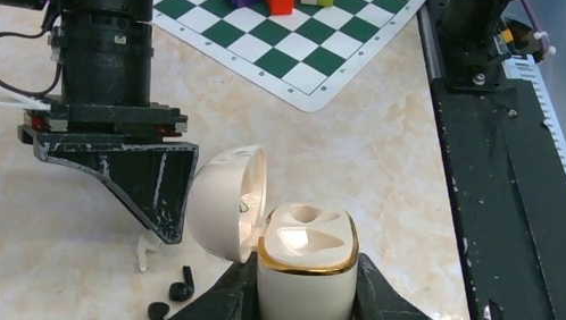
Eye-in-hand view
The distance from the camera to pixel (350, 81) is 53.4 cm.
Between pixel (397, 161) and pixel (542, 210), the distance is 13.9 cm.
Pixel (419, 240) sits 41.4 cm from the camera.
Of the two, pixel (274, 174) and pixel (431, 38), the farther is pixel (431, 38).
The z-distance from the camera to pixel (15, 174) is 43.2 cm.
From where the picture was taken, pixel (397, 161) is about 46.8 cm away.
